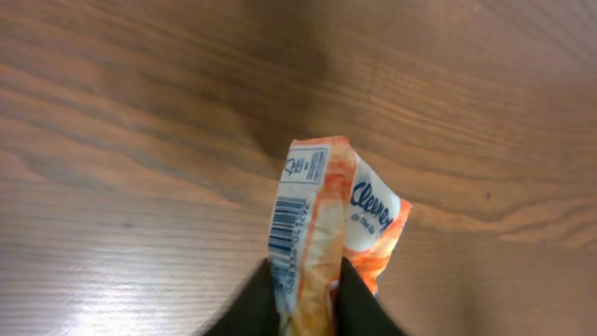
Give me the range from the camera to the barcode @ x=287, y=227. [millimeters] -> It's about 77mm away.
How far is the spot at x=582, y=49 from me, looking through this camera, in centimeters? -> 32.5cm, roughly.
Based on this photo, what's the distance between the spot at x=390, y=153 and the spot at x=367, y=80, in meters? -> Straight line: 0.057m.
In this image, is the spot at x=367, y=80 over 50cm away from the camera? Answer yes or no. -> no
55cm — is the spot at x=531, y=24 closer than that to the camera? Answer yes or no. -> yes
